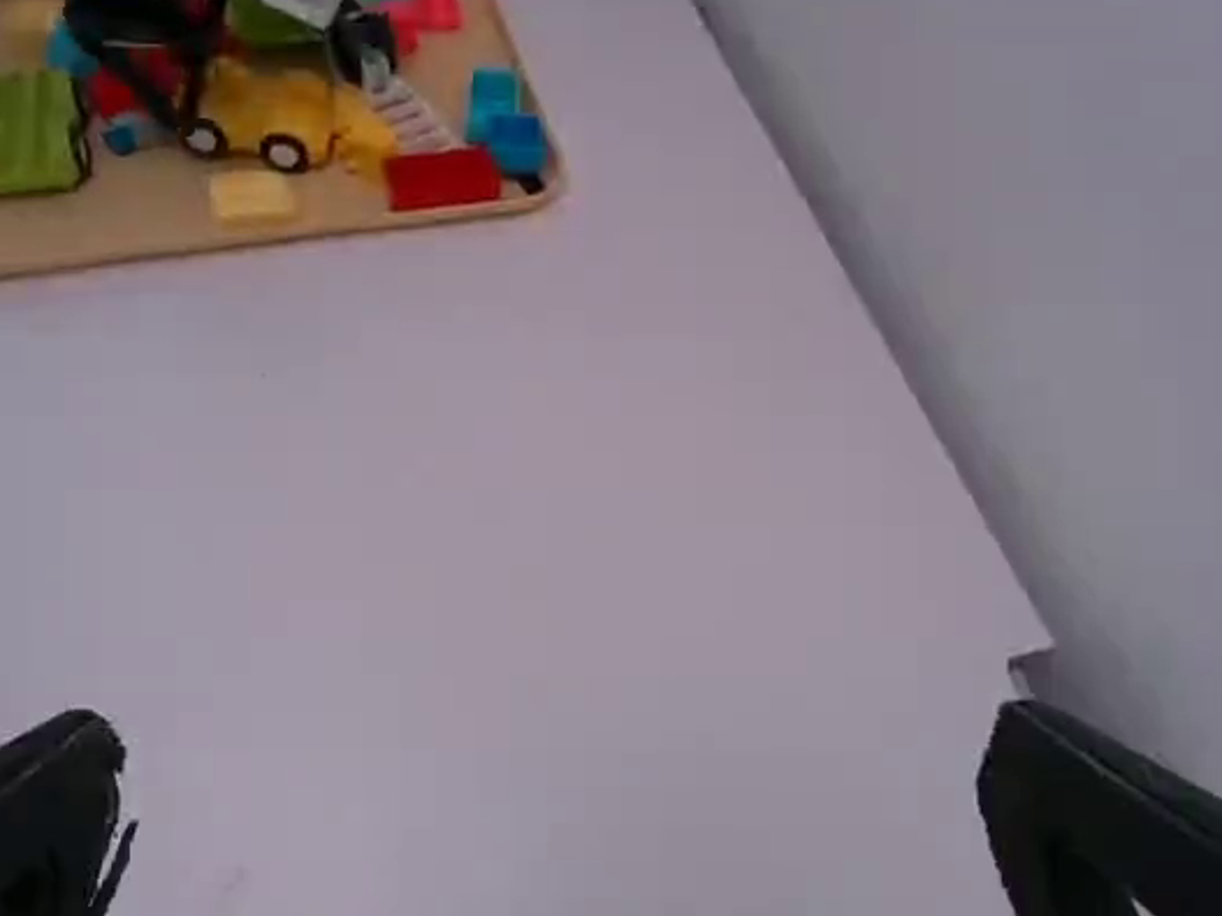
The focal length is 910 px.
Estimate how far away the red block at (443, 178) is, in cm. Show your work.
True span: about 6.6 cm
Edge pixels: (387, 185), (498, 172)
Span in the image = sqrt((498 - 387)^2 + (185 - 172)^2) = 112 px
Depth = focal length * true span / span in the image = 910 * 6.6 / 112 = 53.6 cm
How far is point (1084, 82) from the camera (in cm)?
39.8
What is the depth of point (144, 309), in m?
0.49
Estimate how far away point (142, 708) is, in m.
0.38
